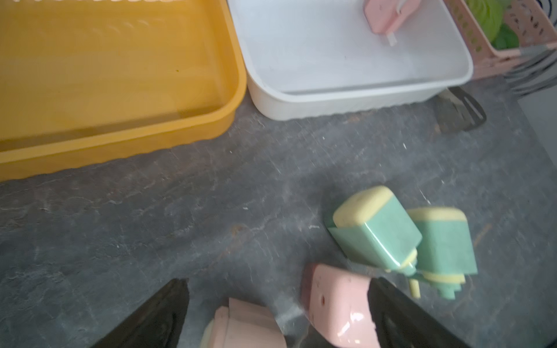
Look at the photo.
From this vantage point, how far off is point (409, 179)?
30.6cm
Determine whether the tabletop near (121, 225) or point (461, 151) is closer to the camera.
the tabletop near (121, 225)
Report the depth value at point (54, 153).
15.0cm
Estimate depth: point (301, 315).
22.4cm
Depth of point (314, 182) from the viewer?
26.9cm
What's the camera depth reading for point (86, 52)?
24.2cm
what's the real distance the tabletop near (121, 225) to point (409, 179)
39.1cm
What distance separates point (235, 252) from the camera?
22.6cm
